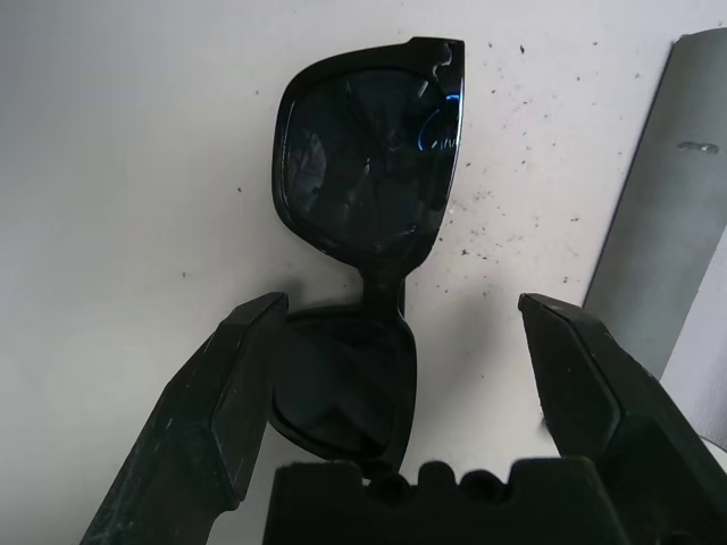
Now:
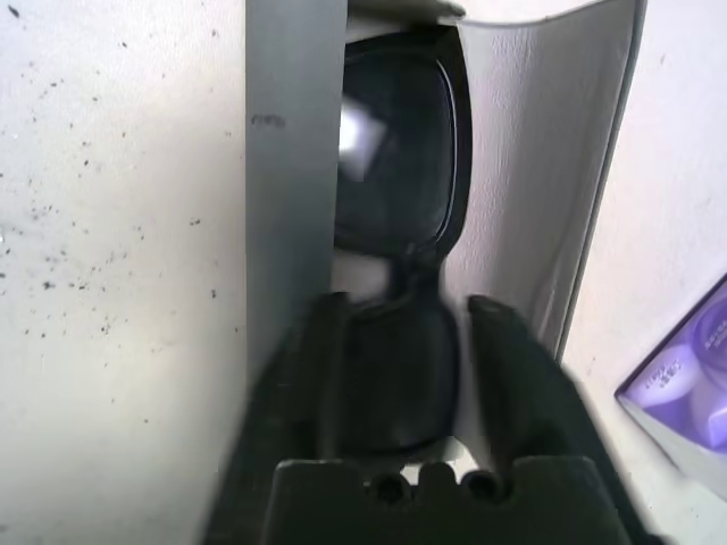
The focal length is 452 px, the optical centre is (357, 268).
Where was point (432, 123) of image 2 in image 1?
out of view
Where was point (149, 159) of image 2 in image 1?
[563, 165]
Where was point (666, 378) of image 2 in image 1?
out of view
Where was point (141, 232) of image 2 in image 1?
[538, 220]
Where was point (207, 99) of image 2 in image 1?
[616, 124]
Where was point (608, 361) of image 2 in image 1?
out of view
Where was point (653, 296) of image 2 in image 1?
out of view
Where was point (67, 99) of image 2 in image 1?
[529, 114]
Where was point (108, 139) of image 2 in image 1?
[543, 146]
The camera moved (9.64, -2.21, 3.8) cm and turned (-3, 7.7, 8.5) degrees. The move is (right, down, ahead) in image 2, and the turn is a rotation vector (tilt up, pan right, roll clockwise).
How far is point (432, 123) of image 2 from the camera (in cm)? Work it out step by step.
Same point in image 1: out of view, so can't triangulate
Depth by eye ≈ 13.4 cm
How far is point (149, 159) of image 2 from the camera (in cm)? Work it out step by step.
Same point in image 1: (563, 165)
Lens distortion: small
Corrected for the turn = (563, 165) rotated by (3, -7.7, -8.5) degrees = (478, 121)
Parallax in x = 478 − 149 = 329 px
Pixels from centre = 478 − 357 = 121 px
Depth = (focal length × move right − pixels from centre × move ahead) ÷ parallax = (452 × 9.64 − 121 × 3.8) ÷ 329 = (4357.28 − 459.8) ÷ 329 = 3897.48 ÷ 329 = 11.8 cm
